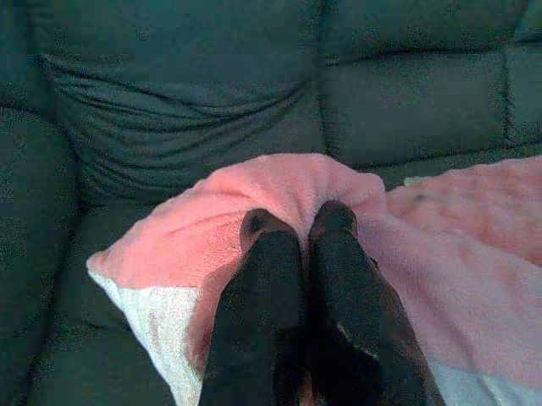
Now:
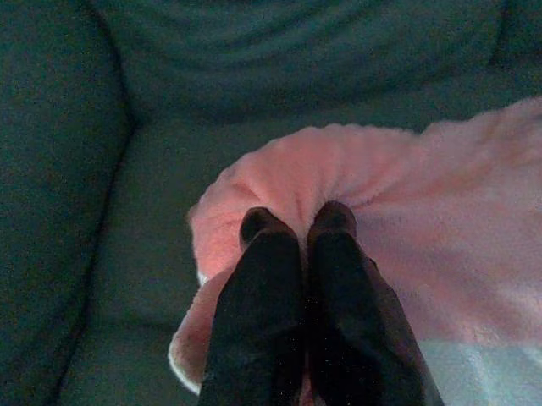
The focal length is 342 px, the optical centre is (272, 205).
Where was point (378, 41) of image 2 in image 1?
[248, 152]
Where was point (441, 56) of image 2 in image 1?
hidden
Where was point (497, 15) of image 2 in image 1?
[316, 142]
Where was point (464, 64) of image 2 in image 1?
hidden
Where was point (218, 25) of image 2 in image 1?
[149, 139]
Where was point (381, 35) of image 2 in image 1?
[250, 149]
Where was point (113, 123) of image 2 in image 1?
[68, 197]
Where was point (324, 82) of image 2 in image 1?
hidden
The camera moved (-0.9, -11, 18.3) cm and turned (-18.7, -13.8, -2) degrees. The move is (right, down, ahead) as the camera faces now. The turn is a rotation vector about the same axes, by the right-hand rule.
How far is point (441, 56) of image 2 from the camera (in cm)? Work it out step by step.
Match in image 1: hidden, so can't triangulate
Depth by eye ~ 38.8 cm
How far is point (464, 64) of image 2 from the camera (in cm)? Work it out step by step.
Match in image 1: hidden, so can't triangulate
Depth by eye ~ 40.3 cm
